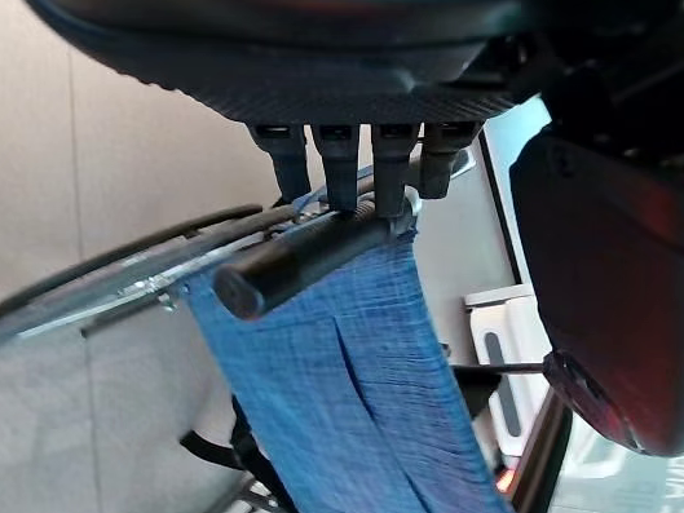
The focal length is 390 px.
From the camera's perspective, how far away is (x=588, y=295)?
0.214 ft

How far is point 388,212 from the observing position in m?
0.174

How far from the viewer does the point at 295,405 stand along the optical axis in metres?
0.464

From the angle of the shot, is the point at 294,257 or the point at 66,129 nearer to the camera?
the point at 294,257

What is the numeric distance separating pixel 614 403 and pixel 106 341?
0.807 metres

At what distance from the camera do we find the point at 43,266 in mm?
697

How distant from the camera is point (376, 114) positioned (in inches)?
3.30

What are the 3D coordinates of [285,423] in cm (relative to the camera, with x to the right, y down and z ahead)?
(-6.9, 20.7, 49.3)

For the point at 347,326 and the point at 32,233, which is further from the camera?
the point at 32,233

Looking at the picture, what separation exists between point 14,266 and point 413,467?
0.688 meters

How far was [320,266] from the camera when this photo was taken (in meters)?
0.177

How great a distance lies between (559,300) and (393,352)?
265 mm

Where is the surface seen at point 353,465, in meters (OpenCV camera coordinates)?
(0.014, 0.231, 0.432)

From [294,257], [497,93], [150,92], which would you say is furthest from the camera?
[150,92]

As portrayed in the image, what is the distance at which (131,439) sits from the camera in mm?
702

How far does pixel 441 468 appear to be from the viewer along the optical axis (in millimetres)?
337

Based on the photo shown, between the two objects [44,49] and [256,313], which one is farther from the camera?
[44,49]

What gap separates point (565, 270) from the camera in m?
0.068

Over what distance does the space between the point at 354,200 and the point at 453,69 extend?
130 mm

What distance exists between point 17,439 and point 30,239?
0.312 meters

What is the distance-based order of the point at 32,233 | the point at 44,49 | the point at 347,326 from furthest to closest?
the point at 44,49, the point at 32,233, the point at 347,326

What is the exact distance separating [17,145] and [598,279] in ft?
3.006

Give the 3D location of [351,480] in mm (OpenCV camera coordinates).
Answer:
(11, 256, 448)
